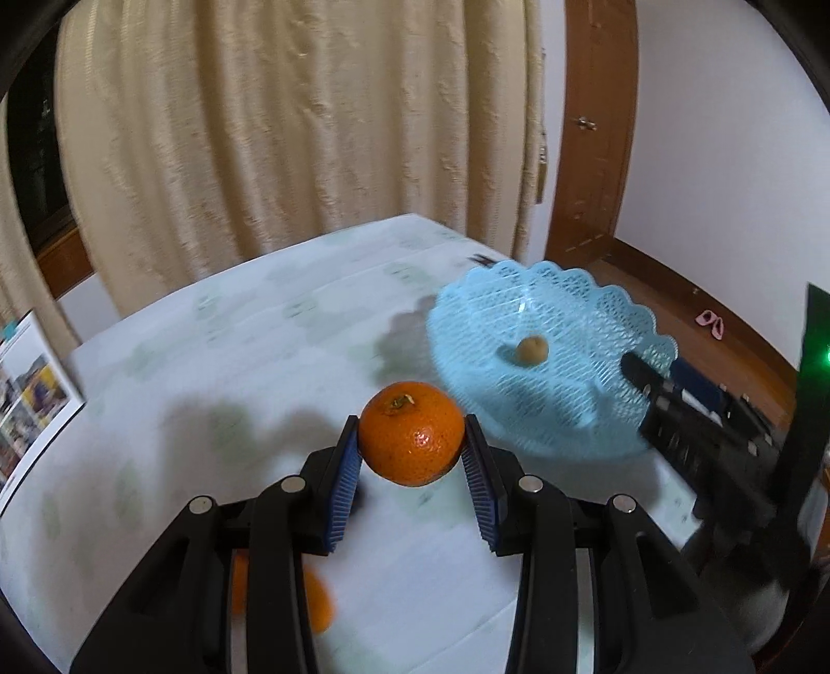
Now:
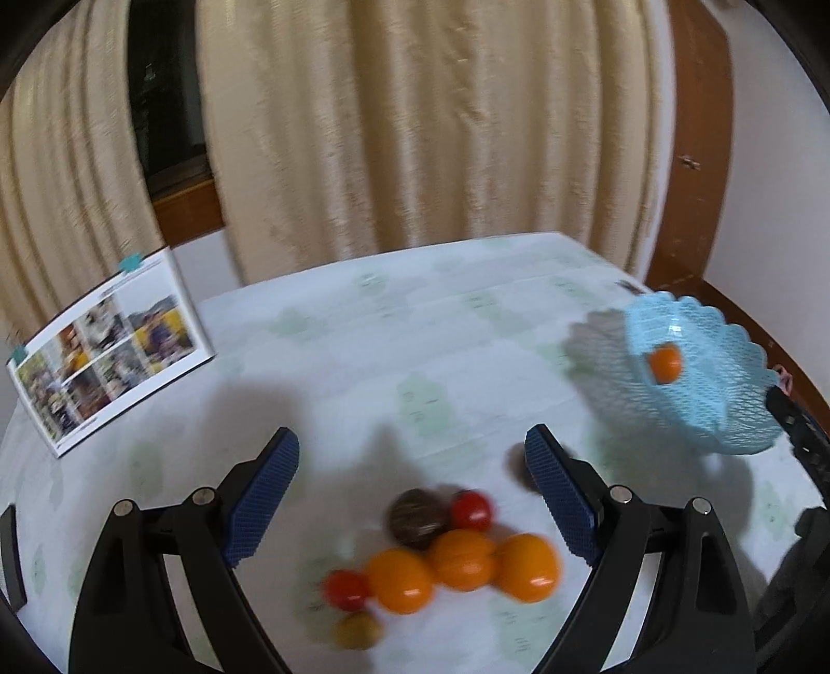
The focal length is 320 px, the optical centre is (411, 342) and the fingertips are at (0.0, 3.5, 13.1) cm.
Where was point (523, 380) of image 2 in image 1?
[323, 390]
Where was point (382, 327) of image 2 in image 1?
[207, 352]
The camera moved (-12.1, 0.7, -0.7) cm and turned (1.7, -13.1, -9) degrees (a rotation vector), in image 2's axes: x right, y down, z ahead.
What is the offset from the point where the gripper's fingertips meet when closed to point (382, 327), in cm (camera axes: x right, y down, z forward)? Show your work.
In image 1: (207, 352)
Lens distortion: too large to triangulate
Depth ≈ 34.7 cm
Right of the camera = (x - centre x) · depth / focal length = (382 - 411) · 34.7 / 320 = -3.1 cm
Down from the camera = (y - centre y) · depth / focal length = (327 - 342) · 34.7 / 320 = -1.6 cm
From the fingertips = (right, down, depth) - fingertips = (-3.1, -1.6, 34.7) - (0.0, 3.5, 13.1) = (-3.1, -5.1, 21.6) cm
If I closed now, would that point be between the fingertips? no
